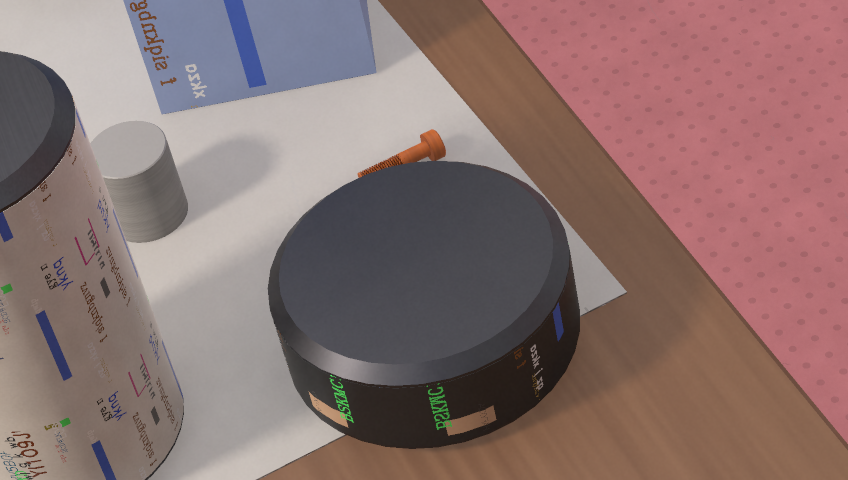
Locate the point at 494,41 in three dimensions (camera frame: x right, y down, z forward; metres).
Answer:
(0.023, -0.065, 0.725)

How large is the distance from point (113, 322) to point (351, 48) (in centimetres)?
17.0

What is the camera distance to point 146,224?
0.679m

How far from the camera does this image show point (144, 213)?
0.676 m

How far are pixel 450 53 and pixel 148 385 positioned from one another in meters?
0.180

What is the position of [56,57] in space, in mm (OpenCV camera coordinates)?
(-125, -62, 756)

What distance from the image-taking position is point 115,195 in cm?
67.1

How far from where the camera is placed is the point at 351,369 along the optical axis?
59.1 centimetres

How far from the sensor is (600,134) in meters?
1.811

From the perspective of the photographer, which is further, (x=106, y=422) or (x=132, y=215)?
(x=132, y=215)

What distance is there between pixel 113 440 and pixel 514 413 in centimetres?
10.9

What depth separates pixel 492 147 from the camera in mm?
690

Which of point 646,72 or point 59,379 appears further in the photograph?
point 646,72

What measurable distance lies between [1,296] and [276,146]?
0.575 feet

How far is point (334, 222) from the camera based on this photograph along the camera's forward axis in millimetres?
627

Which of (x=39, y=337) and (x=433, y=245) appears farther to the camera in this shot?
(x=433, y=245)

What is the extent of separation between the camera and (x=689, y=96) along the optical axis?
5.988 feet

